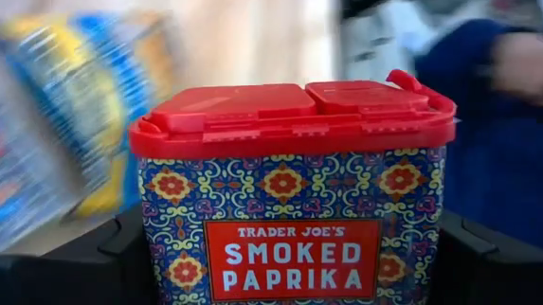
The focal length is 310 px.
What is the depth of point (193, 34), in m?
0.274
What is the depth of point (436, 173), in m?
0.058
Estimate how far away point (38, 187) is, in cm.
14.1
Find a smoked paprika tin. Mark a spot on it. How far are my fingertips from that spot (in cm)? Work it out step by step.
Where the fingertips would meet: at (279, 191), depth ≈ 11.0 cm
Smoked paprika tin: at (291, 172), depth ≈ 5.7 cm
Ahead = object depth - fingertip depth = 5.7 - 11.0 = -5.3 cm
Right of the fingertips ≈ -0.3 cm
Down from the fingertips ≈ -1.3 cm
Total distance = sqrt(ahead^2 + right^2 + down^2) = sqrt((-5.3)^2 + (-0.3)^2 + (-1.3)^2) = 5.5 cm
